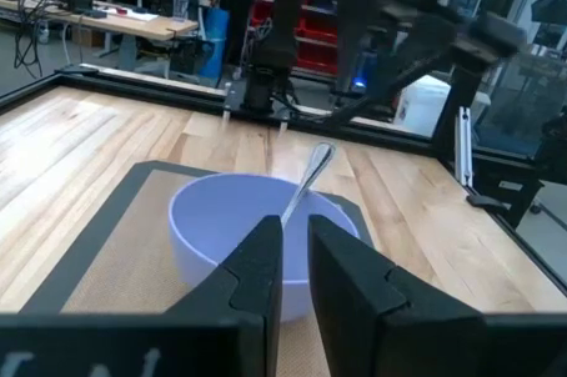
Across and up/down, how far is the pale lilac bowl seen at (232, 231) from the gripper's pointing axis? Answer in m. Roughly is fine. You'd move 0.04 meters left and 0.13 meters down.
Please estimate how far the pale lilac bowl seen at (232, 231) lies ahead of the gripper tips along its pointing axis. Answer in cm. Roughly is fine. It's 23 centimeters.
